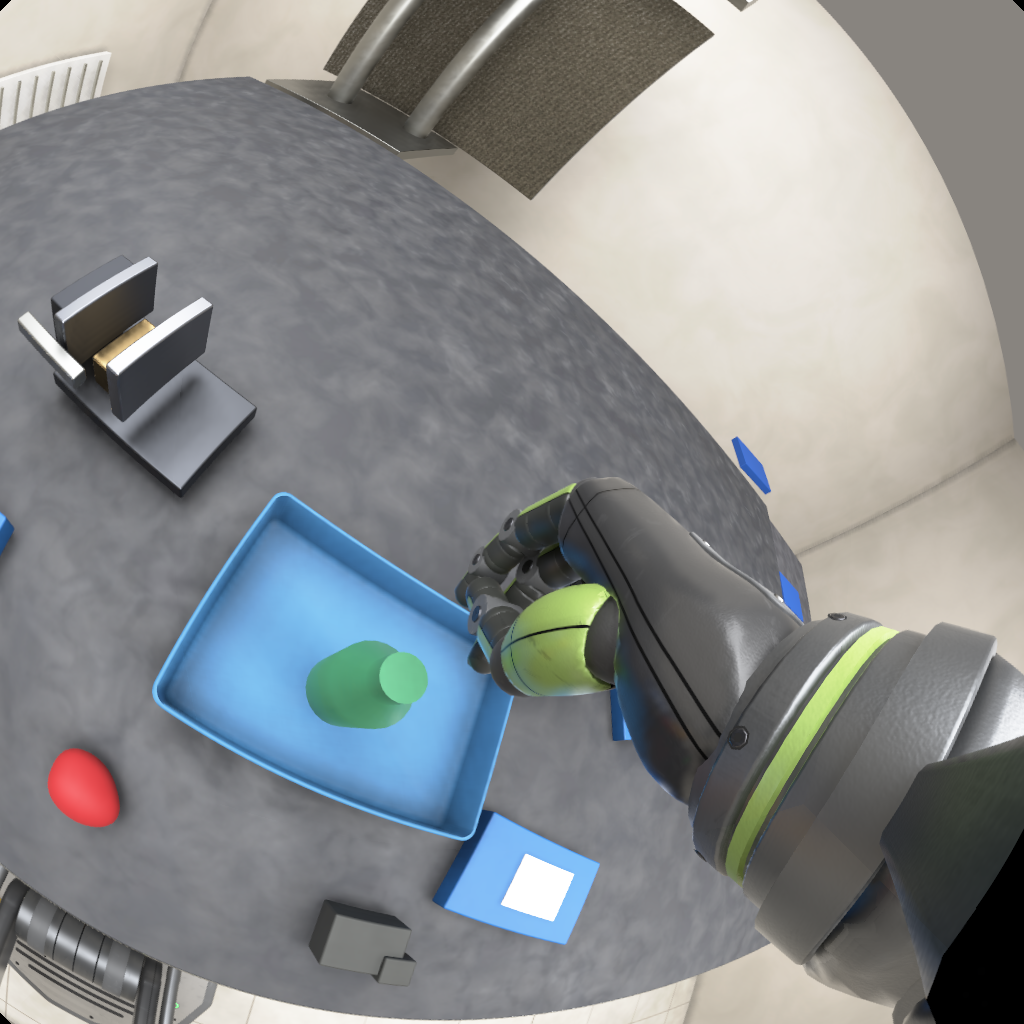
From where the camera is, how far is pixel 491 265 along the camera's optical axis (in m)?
0.691

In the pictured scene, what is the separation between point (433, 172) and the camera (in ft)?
4.419

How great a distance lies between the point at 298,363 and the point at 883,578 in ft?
8.761

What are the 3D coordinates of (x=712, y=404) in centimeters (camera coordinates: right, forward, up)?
(93.8, 183.0, 50.3)

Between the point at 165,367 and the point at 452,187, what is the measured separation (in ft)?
5.527

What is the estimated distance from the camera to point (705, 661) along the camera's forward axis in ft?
0.227

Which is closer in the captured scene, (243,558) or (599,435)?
(243,558)

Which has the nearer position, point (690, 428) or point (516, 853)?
point (516, 853)

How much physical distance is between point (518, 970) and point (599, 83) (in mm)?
1683

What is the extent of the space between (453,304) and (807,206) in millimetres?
1547

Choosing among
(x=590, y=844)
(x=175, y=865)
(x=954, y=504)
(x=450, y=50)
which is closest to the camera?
(x=175, y=865)

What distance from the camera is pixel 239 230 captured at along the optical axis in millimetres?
367

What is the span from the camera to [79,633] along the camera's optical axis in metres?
0.166

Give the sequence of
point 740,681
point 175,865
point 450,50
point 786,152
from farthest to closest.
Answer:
point 786,152 → point 450,50 → point 175,865 → point 740,681

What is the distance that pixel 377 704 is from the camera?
0.556 feet

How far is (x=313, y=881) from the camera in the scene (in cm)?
19.0

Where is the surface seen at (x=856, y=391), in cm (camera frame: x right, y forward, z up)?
(160.9, 151.2, 56.3)

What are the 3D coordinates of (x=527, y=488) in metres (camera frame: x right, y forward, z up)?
(0.018, 0.488, 0.027)

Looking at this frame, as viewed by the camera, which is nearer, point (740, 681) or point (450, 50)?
point (740, 681)

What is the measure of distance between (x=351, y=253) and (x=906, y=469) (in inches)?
104.88

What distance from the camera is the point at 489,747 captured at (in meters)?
0.281

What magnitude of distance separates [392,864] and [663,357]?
1.926 meters

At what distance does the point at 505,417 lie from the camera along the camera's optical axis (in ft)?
1.702
